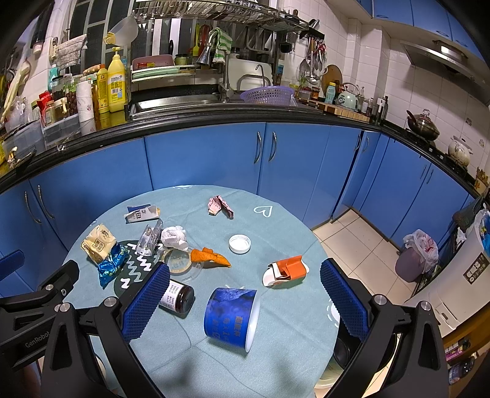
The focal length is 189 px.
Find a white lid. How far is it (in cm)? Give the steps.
Pixel: (239, 243)
Edges: (228, 244), (250, 244)
Apparent span = 250 - 228 = 22 px
True span ~ 4.1 cm
Distance from the camera = focal length * true span / apparent span = 189 * 4.1 / 22 = 35.2 cm
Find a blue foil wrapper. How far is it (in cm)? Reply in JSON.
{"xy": [112, 265], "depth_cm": 26.0}
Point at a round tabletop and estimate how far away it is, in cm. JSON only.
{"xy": [284, 352], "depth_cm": 20.0}
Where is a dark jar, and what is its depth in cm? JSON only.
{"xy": [177, 298], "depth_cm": 21.6}
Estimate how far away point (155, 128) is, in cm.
40.2
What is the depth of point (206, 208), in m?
0.44
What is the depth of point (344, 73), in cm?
121.3
